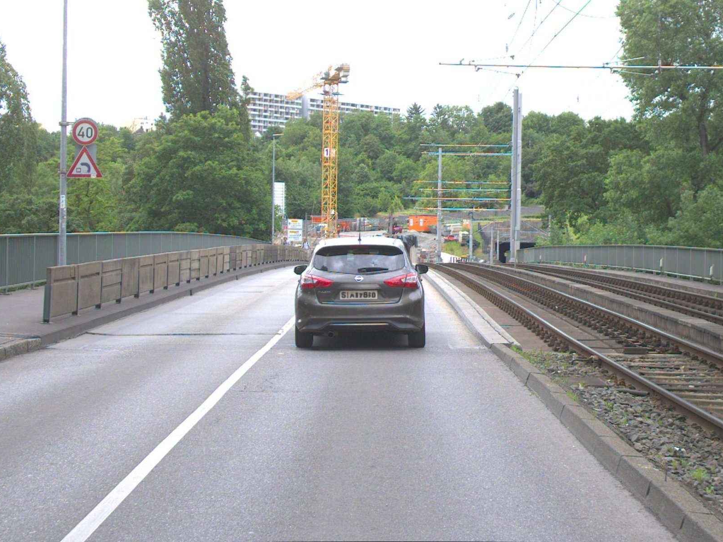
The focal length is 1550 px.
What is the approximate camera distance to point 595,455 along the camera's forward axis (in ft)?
36.5

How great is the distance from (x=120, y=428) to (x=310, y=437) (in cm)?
166

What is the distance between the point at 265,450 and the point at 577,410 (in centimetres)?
294

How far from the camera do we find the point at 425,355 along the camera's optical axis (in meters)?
19.6

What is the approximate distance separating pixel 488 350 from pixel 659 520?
11985mm

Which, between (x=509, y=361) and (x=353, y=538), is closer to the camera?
(x=353, y=538)

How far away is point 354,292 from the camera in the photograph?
19.9m

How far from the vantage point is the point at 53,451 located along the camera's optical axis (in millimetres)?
11031

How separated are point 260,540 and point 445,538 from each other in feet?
3.13

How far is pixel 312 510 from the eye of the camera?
28.9 ft

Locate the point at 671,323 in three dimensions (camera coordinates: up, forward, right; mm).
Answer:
(-894, 26491, 5317)

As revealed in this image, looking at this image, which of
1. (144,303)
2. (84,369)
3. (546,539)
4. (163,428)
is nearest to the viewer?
(546,539)

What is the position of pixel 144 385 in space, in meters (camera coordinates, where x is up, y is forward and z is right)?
(-1.16, 15.81, -2.21)

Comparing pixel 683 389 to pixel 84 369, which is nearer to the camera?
pixel 683 389

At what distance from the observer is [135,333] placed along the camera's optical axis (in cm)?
2385

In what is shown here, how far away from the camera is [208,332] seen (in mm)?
23752

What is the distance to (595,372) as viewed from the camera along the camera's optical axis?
17666 mm

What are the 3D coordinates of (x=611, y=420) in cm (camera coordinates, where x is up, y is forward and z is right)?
(-119, 1231, 199)

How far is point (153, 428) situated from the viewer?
40.9ft

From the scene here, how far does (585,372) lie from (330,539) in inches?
393

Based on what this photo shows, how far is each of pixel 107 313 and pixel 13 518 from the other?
57.0ft

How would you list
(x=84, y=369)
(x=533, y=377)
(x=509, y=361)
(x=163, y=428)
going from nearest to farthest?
(x=163, y=428) → (x=533, y=377) → (x=84, y=369) → (x=509, y=361)
